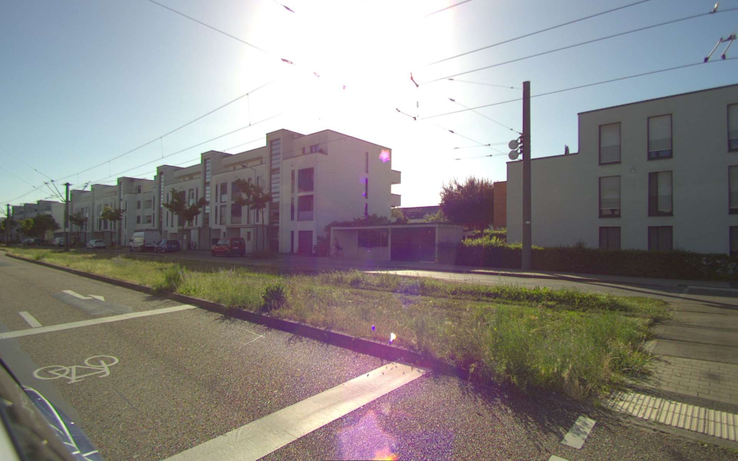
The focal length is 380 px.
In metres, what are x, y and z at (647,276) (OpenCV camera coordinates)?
(12.84, 2.06, 17.33)

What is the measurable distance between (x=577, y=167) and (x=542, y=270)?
6879 millimetres

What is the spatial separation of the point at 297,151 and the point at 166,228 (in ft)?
103

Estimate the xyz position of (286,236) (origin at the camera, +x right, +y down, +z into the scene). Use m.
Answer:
(-8.11, 0.79, 40.53)

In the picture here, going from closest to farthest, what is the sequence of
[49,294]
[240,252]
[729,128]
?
1. [49,294]
2. [729,128]
3. [240,252]

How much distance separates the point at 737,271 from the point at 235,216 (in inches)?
1802

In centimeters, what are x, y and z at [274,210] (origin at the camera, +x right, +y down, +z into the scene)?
(-1006, -206, 4351)

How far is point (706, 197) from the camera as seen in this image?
18.8 metres

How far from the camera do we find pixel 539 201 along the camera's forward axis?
24025 millimetres

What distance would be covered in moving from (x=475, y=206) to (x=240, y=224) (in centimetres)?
2871

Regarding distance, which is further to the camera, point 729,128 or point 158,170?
point 158,170

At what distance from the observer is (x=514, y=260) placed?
21.3 m

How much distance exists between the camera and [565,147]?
27.2 m

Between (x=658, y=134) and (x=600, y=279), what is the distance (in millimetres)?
10037

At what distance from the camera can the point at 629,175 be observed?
2094 cm

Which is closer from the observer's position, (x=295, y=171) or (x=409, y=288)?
(x=409, y=288)

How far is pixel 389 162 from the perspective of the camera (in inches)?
1837

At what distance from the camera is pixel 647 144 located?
20477 millimetres

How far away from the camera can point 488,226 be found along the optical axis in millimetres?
30429

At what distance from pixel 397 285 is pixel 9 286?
12.4 meters

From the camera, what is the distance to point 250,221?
45.1 m

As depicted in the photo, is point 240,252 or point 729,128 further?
point 240,252

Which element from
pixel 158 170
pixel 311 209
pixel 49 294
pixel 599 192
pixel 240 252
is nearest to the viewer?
pixel 49 294
